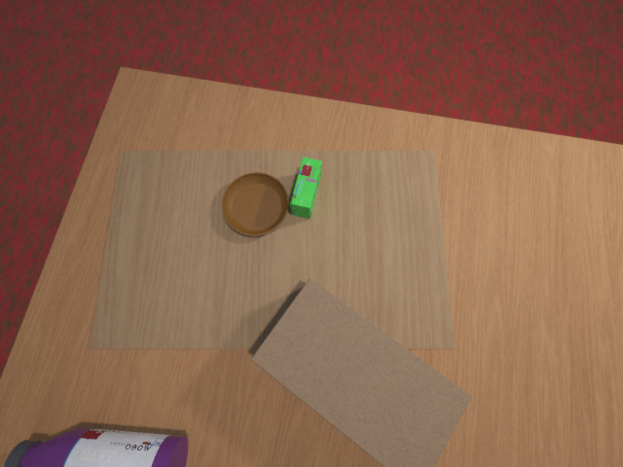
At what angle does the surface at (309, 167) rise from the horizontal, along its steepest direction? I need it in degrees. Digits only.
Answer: 0
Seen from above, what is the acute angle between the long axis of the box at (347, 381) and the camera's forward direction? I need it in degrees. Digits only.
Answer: 54
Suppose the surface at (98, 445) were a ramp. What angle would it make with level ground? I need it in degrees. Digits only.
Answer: 55
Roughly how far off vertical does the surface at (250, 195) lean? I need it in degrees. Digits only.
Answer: 90
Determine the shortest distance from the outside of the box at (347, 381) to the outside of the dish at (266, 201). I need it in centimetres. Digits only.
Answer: 7.9
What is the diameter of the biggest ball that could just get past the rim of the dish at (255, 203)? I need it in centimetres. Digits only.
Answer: 8.1
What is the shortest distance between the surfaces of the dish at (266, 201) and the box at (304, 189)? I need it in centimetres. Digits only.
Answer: 0.5
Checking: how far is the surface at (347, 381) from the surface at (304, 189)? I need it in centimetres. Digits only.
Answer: 21.0
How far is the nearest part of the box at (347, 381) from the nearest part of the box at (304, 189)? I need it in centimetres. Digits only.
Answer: 8.3
